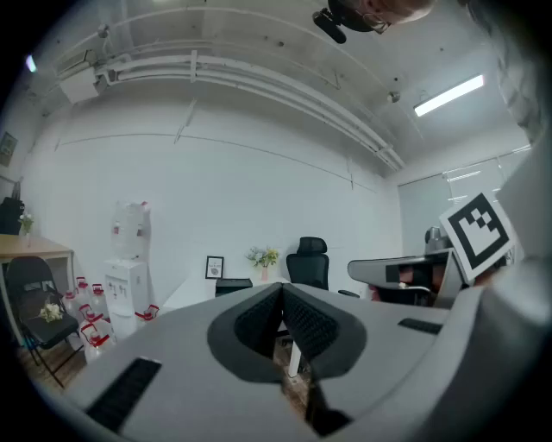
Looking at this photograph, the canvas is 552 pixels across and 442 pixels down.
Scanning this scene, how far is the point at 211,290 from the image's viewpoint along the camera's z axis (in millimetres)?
791

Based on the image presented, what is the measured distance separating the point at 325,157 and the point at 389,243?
2291mm

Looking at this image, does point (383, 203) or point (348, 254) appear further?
point (383, 203)

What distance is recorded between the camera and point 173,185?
1.031m

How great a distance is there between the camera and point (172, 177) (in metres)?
1.032

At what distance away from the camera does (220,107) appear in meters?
1.281

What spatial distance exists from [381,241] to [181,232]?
10.324ft

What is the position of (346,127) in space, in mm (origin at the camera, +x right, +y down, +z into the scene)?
(977, -1317, 1490)

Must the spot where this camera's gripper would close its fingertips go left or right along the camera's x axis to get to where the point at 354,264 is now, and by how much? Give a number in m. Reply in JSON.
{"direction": "right", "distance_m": 0.097}

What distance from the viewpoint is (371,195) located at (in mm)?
2169

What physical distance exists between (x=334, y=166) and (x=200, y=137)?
1.856 m

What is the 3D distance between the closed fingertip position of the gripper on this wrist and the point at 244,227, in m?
1.182

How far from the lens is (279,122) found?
1.575m

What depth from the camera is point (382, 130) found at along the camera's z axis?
5.781 ft

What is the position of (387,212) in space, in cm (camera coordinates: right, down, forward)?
(244.8, -16.1, 238.3)

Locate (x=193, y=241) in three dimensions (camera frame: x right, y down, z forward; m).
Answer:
(-0.759, 0.193, 1.054)

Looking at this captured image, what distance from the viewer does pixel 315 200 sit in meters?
1.610

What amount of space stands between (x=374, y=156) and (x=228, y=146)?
10.606 feet

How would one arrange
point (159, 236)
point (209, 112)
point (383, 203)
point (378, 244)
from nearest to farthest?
point (159, 236) < point (209, 112) < point (378, 244) < point (383, 203)

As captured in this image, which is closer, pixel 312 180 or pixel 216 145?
pixel 216 145

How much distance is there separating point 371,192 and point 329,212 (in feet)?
4.306

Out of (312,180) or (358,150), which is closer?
(312,180)

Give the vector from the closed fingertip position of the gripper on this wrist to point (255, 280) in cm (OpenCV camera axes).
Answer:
(-20.6, 50.4, 100.6)

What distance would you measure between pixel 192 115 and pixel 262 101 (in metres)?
1.018

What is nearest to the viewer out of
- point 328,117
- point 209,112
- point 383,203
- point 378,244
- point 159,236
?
point 159,236

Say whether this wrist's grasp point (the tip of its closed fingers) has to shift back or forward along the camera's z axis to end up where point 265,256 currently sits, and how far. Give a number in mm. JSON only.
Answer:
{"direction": "forward", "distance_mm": 977}

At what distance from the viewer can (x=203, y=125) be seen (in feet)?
3.879
